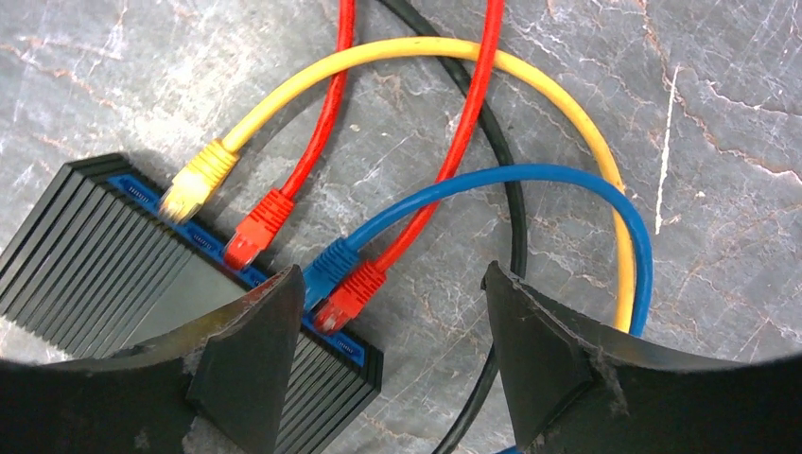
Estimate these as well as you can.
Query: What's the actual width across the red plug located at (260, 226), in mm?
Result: 13 mm.
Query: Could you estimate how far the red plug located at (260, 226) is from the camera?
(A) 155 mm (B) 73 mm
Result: (A)
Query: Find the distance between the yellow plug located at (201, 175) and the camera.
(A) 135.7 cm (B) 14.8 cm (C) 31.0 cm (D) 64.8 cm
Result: (B)
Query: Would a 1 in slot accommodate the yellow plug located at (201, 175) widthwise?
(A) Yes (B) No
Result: (A)
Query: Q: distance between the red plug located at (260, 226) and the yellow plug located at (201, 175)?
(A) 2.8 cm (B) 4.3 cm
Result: (A)
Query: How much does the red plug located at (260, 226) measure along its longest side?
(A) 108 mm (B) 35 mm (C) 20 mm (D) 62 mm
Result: (B)
